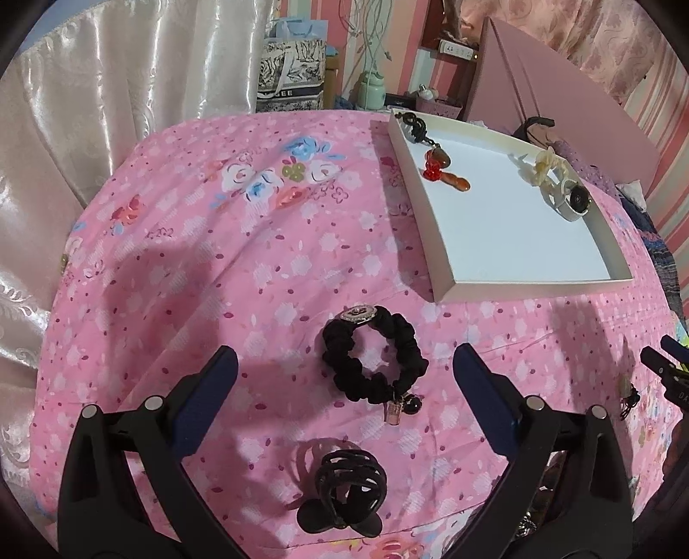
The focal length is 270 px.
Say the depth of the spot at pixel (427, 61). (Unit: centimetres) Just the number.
81.4

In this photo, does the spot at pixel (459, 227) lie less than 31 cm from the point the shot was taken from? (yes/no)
yes

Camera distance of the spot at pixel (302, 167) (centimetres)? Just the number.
23.5

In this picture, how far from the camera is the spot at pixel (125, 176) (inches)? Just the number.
8.7

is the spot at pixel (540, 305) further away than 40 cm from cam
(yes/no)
no

